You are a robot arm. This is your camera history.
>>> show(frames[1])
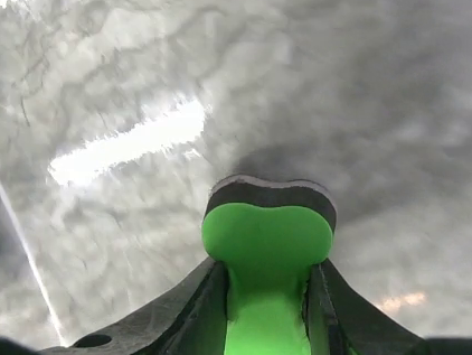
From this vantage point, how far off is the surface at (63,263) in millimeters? 177 mm
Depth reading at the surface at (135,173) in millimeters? 152 mm
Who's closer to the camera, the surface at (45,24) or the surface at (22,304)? the surface at (45,24)
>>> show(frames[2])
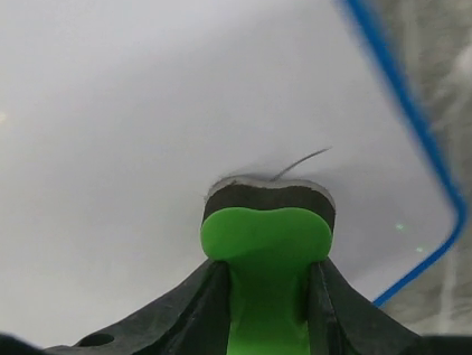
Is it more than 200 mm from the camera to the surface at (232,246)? no
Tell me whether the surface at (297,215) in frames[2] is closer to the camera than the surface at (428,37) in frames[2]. yes
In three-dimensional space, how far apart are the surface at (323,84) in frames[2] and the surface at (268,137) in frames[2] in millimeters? 38 mm
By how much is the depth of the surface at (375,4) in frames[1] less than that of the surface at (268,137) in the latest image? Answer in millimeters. 107 mm
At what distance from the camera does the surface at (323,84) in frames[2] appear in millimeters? 219 mm
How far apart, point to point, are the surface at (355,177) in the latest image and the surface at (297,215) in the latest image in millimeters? 99 mm
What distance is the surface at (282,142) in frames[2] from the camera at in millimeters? 223 mm
